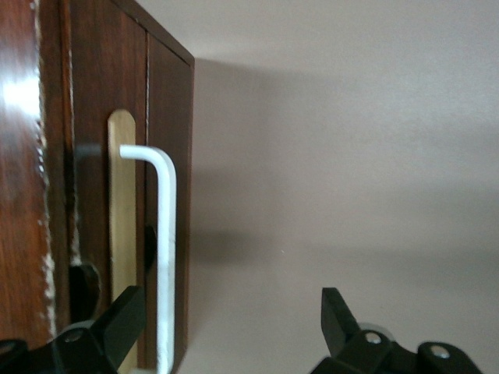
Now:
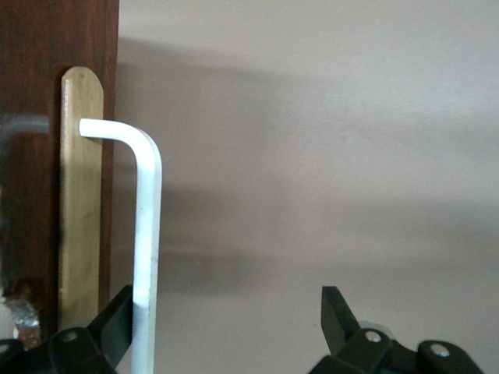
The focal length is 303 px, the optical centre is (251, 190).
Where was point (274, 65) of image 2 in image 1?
[354, 83]
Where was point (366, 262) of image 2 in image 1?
[430, 254]
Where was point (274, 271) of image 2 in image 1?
[349, 260]
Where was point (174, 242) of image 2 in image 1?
[263, 234]
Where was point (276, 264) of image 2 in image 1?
[350, 254]
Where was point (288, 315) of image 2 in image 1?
[359, 297]
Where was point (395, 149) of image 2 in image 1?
[463, 157]
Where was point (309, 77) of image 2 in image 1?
[386, 93]
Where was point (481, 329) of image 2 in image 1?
out of view
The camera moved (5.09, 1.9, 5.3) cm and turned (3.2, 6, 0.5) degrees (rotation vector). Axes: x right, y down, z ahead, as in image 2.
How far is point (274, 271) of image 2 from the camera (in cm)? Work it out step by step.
Same point in image 1: (349, 260)
Lens distortion: small
Without the rotation = (349, 260) rotated by (-3.2, -6, -0.5) degrees = (317, 275)
Disparity in x = 317 - 274 = 43 px
Pixels from centre = 317 - 251 = 66 px
Depth = (focal length * move right - pixels from centre * move ahead) / disparity = (303 * 5.09 - 66 * 5.3) / 43 = (1542.27 - 349.8) / 43 = 1192.47 / 43 = 27.7 cm
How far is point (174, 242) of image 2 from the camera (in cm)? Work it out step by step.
Same point in image 1: (263, 234)
Lens distortion: small
Without the rotation = (263, 234) rotated by (-3.2, -6, -0.5) degrees = (232, 252)
Disparity in x = 232 - 174 = 58 px
Pixels from centre = 232 - 251 = -19 px
Depth = (focal length * move right - pixels from centre * move ahead) / disparity = (303 * 5.09 - (-19) * 5.3) / 58 = (1542.27 - (-100.7)) / 58 = 1642.97 / 58 = 28.3 cm
